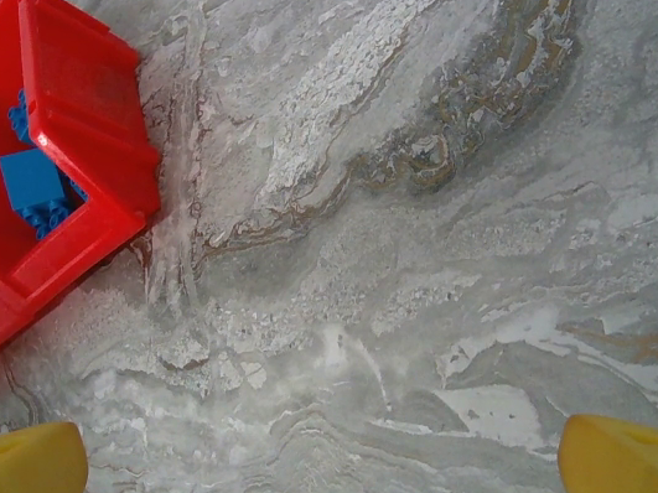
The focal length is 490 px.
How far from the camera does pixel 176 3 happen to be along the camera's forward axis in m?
0.328

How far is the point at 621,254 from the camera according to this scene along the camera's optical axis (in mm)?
153

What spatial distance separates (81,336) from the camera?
31.6 centimetres

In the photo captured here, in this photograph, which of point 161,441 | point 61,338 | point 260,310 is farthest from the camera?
point 61,338

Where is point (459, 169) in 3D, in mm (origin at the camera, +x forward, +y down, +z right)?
(189, -30, 50)

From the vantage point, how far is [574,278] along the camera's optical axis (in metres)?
0.159

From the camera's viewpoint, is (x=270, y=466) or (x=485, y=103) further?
(x=270, y=466)

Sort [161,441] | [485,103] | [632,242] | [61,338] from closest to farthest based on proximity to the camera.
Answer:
[632,242], [485,103], [161,441], [61,338]

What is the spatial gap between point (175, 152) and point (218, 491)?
19.2cm

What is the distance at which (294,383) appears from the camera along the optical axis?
0.698 feet

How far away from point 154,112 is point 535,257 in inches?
10.09

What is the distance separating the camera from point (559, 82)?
6.86 inches

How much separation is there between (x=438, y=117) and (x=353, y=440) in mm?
135

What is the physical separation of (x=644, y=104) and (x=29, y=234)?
35.0 cm

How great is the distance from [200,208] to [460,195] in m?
0.149

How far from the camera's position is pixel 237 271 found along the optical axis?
0.246m

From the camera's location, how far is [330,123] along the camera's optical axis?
23.0 cm

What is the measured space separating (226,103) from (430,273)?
0.161 m

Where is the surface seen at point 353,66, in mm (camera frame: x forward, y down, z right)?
(229, -84, 11)

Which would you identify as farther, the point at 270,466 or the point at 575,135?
the point at 270,466

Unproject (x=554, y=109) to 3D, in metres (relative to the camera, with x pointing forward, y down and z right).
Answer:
(0.173, -0.048, 0.080)

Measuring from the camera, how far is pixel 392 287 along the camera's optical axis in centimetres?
19.5

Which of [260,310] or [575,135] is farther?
[260,310]
